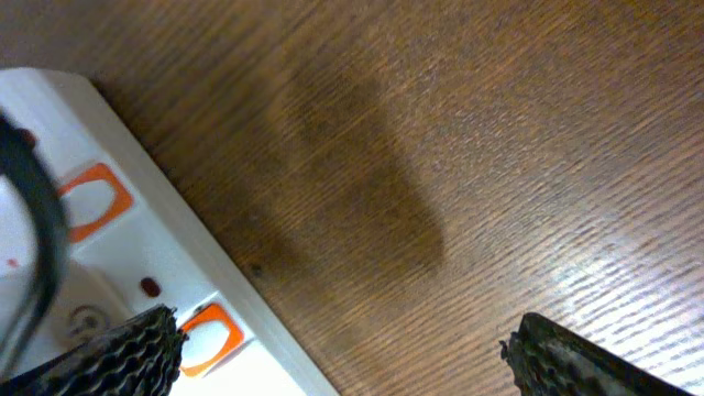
Input: Along the viewing direction, how far away is the spot at <47, 342>? [cm] Roughly is fine. Format: JSON
Output: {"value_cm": 8}
Input: what depth is the spot at <352, 341> at
[cm] Roughly is fine. Format: JSON
Output: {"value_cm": 13}
Input: Give the depth of the spot at <578, 253> relative to the camera. [cm] Roughly is fine. Format: JSON
Output: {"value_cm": 12}
Input: I'm wondering how far the spot at <484, 279> is from the spot at <312, 235>. [cm] Roughly is fine. Format: JSON
Output: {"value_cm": 6}
Input: please estimate depth for the spot at <408, 66>
[cm] Roughly is fine. Format: JSON
Output: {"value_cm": 11}
Input: Depth estimate for the spot at <260, 220>, please. [cm] Roughly is fine. Format: JSON
Output: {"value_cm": 13}
Input: Estimate how far from the lens the spot at <484, 279> is. [cm] Roughly is fine. Format: JSON
Output: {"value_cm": 12}
